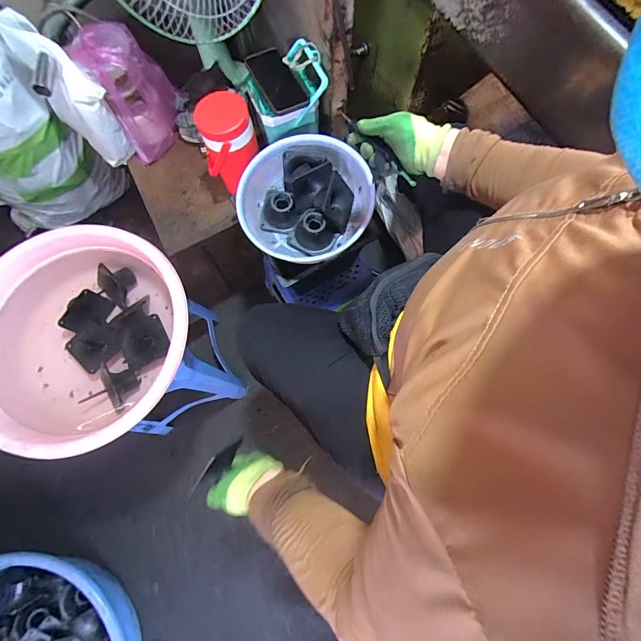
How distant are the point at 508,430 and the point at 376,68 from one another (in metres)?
0.990

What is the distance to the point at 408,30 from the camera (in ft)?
2.525

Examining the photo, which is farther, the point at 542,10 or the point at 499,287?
the point at 542,10

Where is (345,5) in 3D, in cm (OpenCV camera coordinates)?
(4.1, -52.9, 57.7)

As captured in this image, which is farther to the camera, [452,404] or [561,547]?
[452,404]

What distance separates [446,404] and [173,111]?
3.236ft

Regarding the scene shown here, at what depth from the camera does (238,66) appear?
2.832 ft

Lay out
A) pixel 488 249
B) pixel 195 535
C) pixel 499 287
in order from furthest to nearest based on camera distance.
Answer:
pixel 195 535
pixel 488 249
pixel 499 287

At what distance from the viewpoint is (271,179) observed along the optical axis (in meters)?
0.731

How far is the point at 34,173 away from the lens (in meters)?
1.014

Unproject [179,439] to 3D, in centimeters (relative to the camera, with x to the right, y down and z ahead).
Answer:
(-44.1, 37.2, 107.7)

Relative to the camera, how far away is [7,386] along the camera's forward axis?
704 mm

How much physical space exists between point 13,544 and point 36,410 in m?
0.502

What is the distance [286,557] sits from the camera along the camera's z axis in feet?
1.193

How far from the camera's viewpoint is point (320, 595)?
30.7 centimetres

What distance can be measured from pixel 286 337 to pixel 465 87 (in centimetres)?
84.2

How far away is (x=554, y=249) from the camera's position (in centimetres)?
17.6

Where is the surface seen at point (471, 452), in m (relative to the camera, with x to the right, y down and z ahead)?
(0.059, 0.051, 0.134)

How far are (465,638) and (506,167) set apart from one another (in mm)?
470

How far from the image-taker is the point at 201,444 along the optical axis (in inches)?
43.18

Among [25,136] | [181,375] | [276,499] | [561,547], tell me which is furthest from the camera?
[25,136]

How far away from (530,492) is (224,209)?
84.6 centimetres

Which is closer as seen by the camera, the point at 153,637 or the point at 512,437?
the point at 512,437
